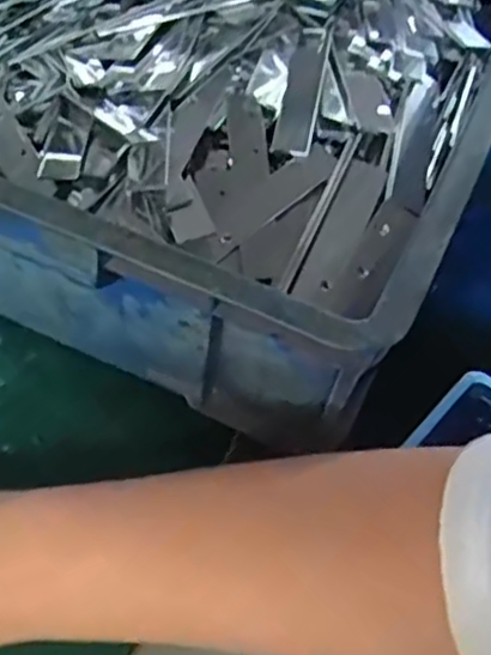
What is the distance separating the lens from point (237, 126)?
564 millimetres

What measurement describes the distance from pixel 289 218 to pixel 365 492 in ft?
0.829

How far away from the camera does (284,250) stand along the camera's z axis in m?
0.531

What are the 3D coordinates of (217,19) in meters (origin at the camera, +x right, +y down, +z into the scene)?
(-0.022, -0.242, 0.631)

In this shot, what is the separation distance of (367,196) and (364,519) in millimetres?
250

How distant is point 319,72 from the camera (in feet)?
1.971

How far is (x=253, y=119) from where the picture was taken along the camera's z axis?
0.565m

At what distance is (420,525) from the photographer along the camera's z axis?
31.7 centimetres

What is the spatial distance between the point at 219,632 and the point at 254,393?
146mm

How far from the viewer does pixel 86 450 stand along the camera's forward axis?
49.3 centimetres

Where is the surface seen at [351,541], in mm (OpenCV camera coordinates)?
(42, 85, 325)

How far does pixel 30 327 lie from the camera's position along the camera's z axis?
0.510m

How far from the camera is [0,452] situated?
0.485 metres

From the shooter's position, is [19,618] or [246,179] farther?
[246,179]

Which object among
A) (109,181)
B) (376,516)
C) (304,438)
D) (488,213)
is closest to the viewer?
(376,516)

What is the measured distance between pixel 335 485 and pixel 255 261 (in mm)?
224

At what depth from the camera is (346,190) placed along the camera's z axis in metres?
0.516

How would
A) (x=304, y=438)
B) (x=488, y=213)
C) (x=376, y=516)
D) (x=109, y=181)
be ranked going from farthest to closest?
(x=488, y=213) > (x=109, y=181) > (x=304, y=438) > (x=376, y=516)

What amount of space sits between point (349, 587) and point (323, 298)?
0.199 meters

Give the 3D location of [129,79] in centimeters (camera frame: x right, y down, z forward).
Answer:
(-8.1, -17.3, 55.6)

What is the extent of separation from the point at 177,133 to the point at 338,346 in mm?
236

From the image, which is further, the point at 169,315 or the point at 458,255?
the point at 458,255

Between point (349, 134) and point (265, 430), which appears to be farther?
point (349, 134)
